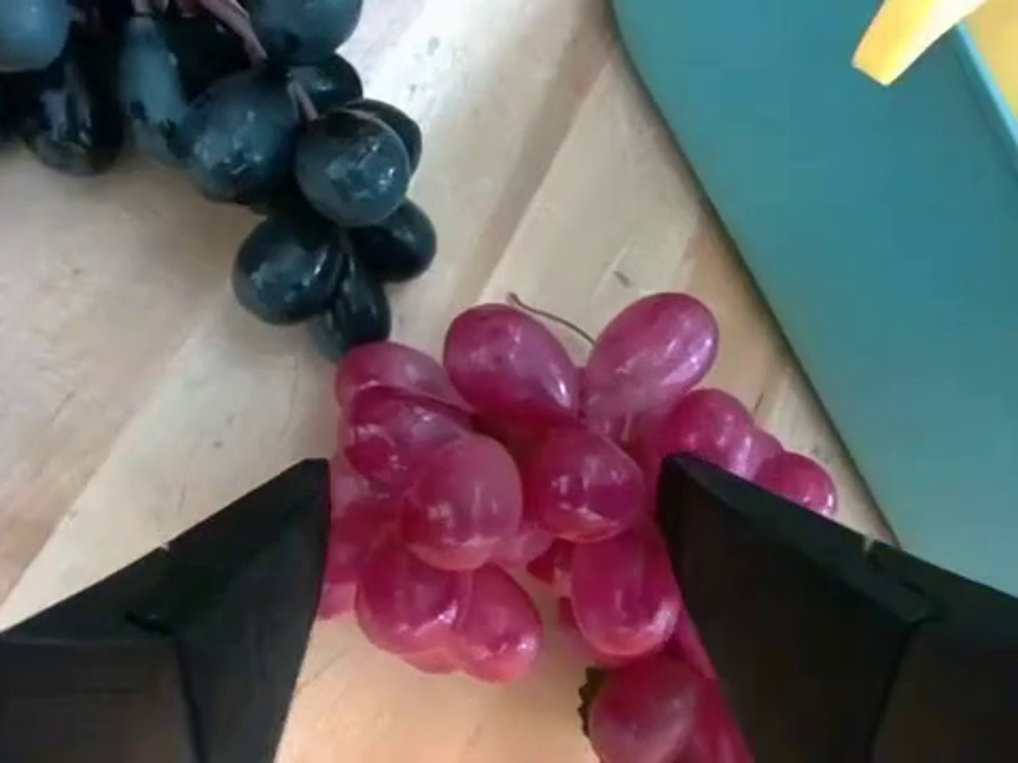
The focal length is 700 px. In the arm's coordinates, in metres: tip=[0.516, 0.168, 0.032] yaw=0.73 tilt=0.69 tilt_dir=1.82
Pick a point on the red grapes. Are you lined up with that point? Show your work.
Red grapes: pixel (558, 477)
Going straight down, the gripper lands at: (513, 494)
Gap right in the picture ~ 0.001 m
Gap up in the picture ~ 0.002 m
Picture right, in the arm's axes = (cos(yaw), sin(yaw)) = (cos(0.73), sin(0.73)) = (0.745, 0.667)
Picture up, in the arm's axes = (-sin(yaw), cos(yaw)) = (-0.667, 0.745)
Move = gap right * picture right + gap up * picture up = 0.001 * (0.745, 0.667) + 0.002 * (-0.667, 0.745) = (-0.001, 0.002) m
Target = tip + move = (0.516, 0.168) + (-0.001, 0.002) = (0.515, 0.170) m
Distance to move = sqrt((-0.001)**2 + 0.002**2) = 0.002 m
Lined up (within 0.02 m)? 0.002 < 0.02, so yes
